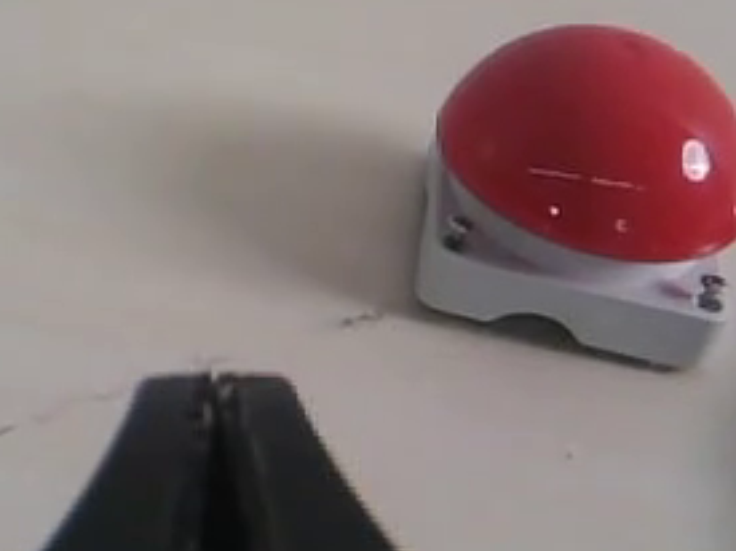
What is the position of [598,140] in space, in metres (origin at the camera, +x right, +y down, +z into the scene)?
(0.061, -0.036, 0.360)

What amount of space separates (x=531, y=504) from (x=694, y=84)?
0.406 feet

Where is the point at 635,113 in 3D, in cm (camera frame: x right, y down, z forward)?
(7.1, -4.4, 36.2)

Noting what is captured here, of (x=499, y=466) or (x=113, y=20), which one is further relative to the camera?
(x=113, y=20)

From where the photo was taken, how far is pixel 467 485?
13.96 inches

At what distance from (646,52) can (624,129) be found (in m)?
0.03

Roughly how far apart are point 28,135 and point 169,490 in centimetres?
36.0

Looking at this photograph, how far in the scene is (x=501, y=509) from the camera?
35.1cm

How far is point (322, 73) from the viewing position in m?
0.49

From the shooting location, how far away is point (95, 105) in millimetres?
453

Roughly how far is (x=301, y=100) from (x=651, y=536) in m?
0.20

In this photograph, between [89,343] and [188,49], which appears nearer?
[89,343]

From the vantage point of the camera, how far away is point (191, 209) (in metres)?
0.42

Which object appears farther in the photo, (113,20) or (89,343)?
(113,20)

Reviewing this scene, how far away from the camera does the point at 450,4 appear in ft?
1.79

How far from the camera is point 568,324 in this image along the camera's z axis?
38.4cm

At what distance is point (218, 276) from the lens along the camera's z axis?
0.40 metres

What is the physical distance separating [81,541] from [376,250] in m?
0.33

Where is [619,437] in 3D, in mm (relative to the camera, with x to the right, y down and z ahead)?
(67, 43, 376)

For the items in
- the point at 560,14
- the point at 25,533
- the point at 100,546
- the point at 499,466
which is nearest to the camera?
the point at 100,546

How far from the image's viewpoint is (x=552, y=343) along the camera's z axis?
40.0cm

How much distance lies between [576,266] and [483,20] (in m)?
0.20

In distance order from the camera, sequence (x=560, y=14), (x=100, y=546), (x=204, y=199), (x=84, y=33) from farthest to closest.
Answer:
(x=560, y=14), (x=84, y=33), (x=204, y=199), (x=100, y=546)
